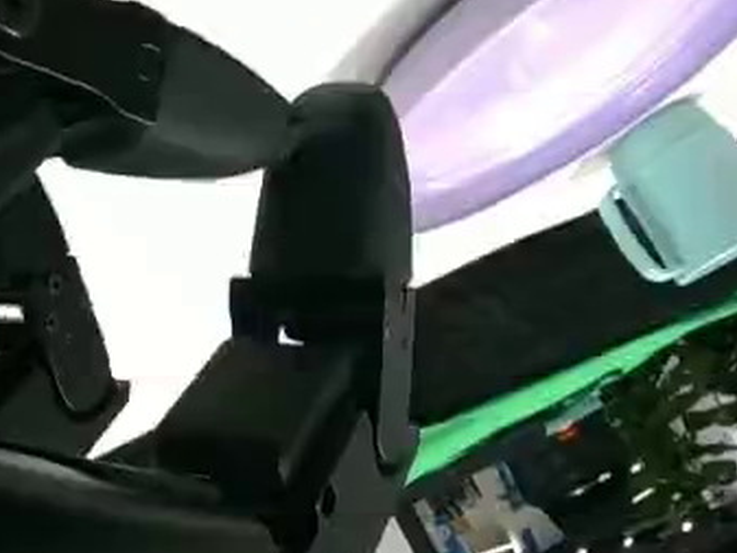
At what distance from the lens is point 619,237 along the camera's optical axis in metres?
0.553

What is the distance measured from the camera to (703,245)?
0.517 meters

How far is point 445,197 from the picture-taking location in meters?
0.402

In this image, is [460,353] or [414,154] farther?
[460,353]

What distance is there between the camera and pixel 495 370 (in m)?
0.958

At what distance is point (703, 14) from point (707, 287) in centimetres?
74.8

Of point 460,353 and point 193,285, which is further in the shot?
point 460,353

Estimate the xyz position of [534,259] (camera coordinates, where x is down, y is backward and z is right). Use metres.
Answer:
(-0.020, -1.027, 0.191)

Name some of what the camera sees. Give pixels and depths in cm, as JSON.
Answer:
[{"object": "plate", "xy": [615, 25], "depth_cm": 35.2}]

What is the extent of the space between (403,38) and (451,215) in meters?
0.140

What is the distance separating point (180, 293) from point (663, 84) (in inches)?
9.23

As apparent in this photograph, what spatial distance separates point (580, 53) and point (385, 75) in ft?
0.361

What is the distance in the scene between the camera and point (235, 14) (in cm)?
21.8

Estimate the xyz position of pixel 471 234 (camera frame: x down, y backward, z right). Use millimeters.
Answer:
(-26, -566, 65)

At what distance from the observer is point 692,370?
13.325 feet

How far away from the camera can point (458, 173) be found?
1.324 ft

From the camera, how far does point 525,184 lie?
42.1 cm
